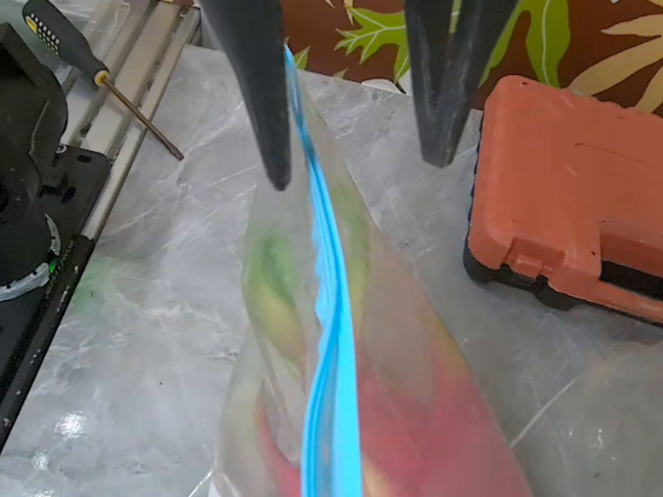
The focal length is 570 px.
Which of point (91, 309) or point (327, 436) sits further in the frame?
point (91, 309)

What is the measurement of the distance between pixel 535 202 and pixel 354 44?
263 millimetres

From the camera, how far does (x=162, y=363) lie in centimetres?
37.0

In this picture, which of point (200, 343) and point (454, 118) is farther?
point (200, 343)

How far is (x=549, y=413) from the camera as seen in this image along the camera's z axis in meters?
0.39

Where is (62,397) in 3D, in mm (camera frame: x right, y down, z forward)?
(-163, 85, 348)

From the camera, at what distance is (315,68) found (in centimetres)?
61.7

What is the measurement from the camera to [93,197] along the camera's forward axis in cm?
42.5

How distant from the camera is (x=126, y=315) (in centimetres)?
38.5

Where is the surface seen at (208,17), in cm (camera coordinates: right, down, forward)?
(-3.2, -5.7, 15.1)

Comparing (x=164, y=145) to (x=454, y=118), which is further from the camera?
(x=164, y=145)

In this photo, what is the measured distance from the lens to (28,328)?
1.188 ft

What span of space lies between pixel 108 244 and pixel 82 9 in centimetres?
25.8

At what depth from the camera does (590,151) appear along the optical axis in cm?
46.7

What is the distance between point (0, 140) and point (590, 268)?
0.37 metres

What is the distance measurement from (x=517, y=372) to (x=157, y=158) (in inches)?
12.46

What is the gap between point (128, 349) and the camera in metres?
0.37

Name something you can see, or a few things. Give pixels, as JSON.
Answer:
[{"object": "blue zip strip", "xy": [324, 315]}]
